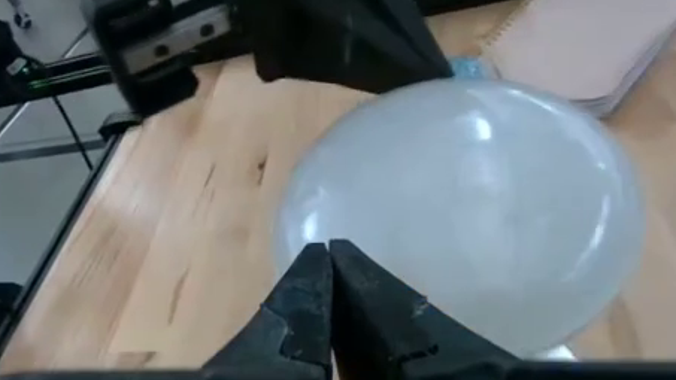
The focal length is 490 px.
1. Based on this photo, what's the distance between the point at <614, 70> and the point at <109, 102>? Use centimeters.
About 55.7 centimetres
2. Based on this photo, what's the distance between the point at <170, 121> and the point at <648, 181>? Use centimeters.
About 41.7 centimetres
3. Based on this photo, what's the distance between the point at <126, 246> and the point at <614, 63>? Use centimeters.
About 40.5 centimetres
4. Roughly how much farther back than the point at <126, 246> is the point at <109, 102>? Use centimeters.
About 22.8 centimetres
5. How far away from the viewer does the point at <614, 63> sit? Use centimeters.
About 38.2 centimetres
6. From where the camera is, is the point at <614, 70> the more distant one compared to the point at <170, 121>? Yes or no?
No
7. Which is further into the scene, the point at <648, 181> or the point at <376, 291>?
The point at <648, 181>
